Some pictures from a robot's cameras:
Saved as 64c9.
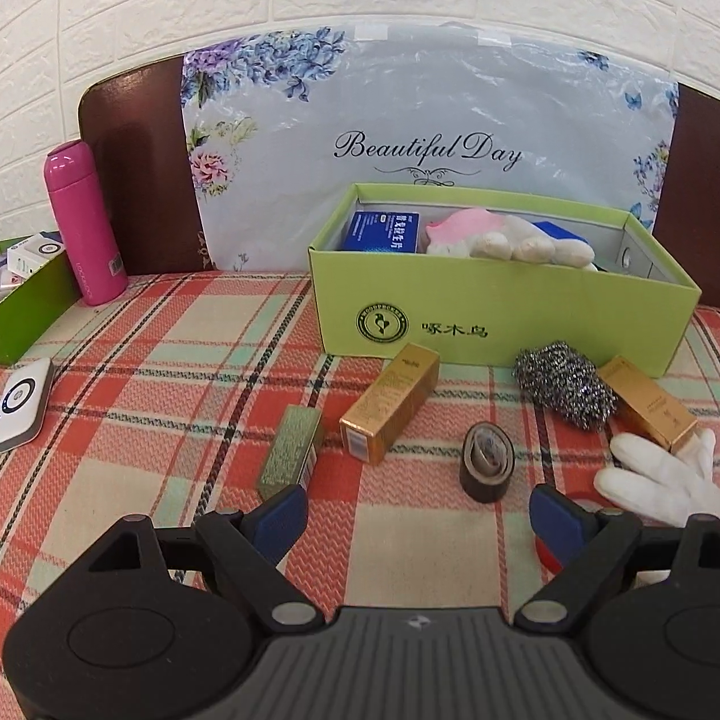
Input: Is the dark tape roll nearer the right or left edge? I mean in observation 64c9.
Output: right
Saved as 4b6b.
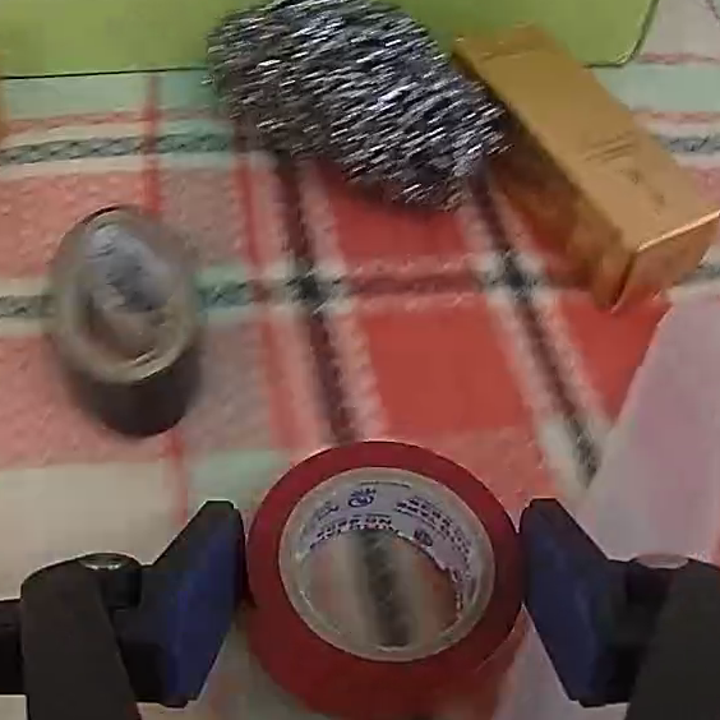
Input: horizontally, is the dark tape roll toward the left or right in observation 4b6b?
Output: left
